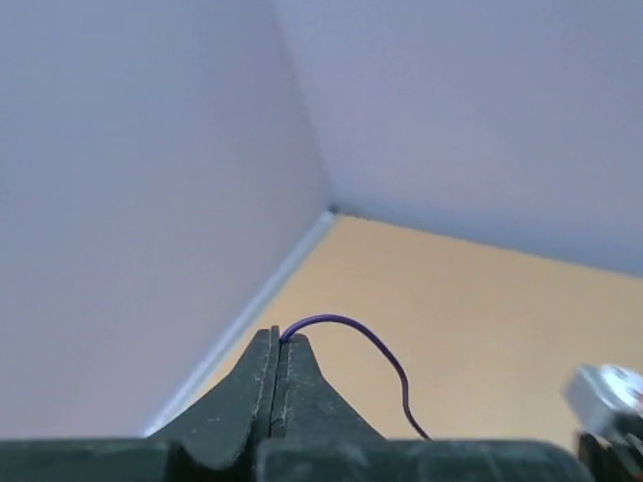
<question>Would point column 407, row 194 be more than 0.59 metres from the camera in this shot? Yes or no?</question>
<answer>Yes</answer>
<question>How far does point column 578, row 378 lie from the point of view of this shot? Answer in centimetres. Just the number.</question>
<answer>33.5</answer>
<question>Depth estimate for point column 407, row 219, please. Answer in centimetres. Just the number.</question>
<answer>101.4</answer>
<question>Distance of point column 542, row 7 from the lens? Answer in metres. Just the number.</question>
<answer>0.642</answer>
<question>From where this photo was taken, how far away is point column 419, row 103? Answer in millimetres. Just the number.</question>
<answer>825</answer>
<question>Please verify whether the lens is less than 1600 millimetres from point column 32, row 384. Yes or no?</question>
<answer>Yes</answer>
